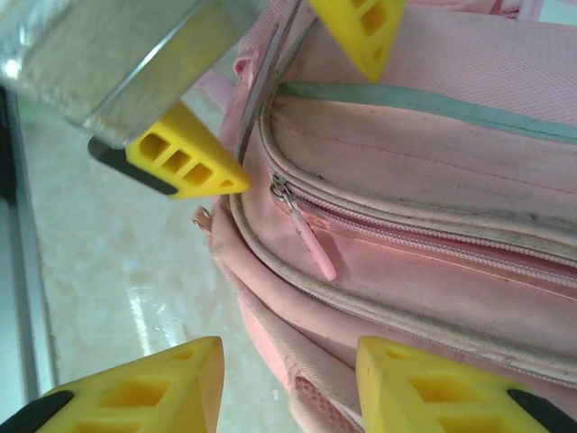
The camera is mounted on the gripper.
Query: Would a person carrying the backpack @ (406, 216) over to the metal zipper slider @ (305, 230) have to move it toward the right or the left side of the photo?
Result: Left
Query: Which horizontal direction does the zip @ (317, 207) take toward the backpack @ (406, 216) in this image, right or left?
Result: Right
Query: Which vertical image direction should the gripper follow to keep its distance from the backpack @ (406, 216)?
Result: Down
